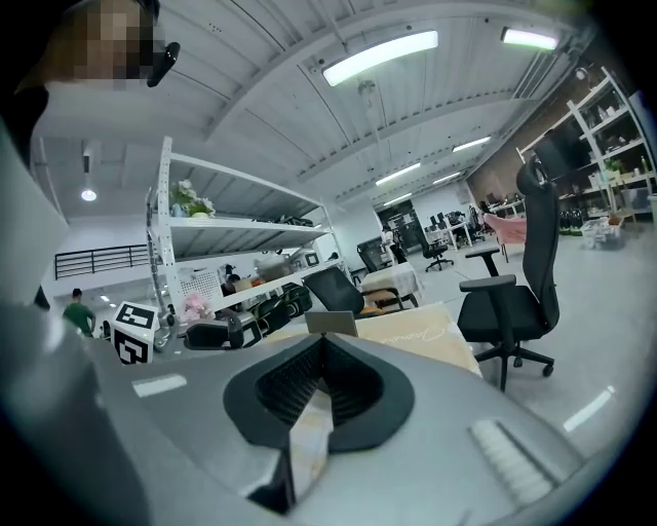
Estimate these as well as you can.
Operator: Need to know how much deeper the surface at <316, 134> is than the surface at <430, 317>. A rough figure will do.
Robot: The gap is 5 ft.
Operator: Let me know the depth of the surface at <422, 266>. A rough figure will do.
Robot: Roughly 12 ft from the viewpoint.
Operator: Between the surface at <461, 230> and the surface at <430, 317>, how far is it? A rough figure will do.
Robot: Close to 17 ft.
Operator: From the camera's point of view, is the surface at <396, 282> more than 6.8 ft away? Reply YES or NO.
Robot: NO.
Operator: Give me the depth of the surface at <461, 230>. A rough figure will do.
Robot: About 12 ft from the camera.
